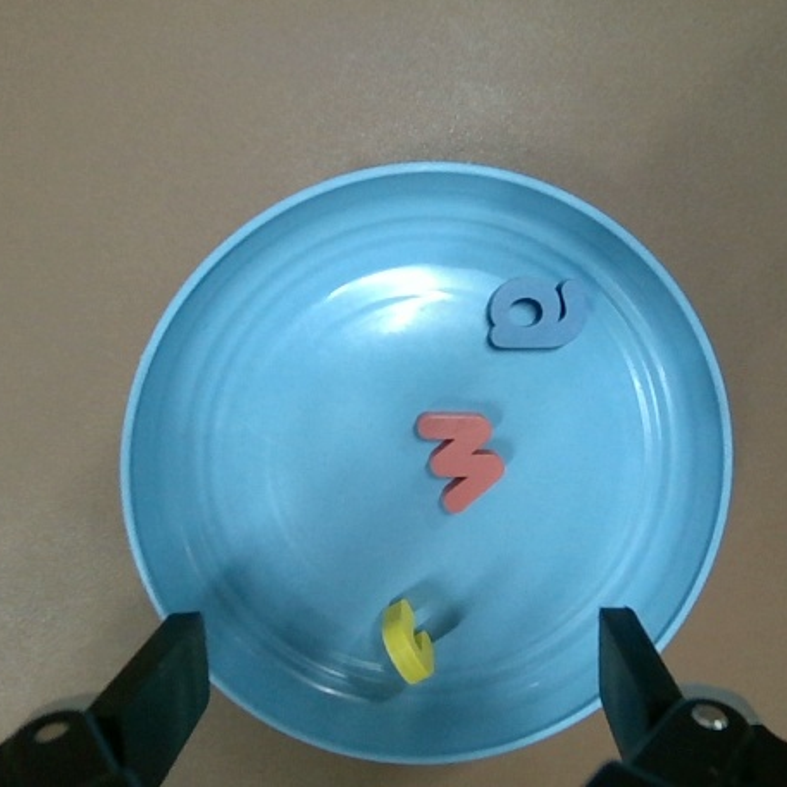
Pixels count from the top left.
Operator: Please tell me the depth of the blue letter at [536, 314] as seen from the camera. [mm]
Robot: 232 millimetres
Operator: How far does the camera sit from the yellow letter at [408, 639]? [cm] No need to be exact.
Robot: 22 centimetres
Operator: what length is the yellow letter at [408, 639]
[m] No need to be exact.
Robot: 0.03 metres
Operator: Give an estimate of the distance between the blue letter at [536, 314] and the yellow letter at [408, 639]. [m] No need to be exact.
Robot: 0.12 metres
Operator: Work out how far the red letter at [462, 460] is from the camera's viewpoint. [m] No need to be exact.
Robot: 0.23 metres
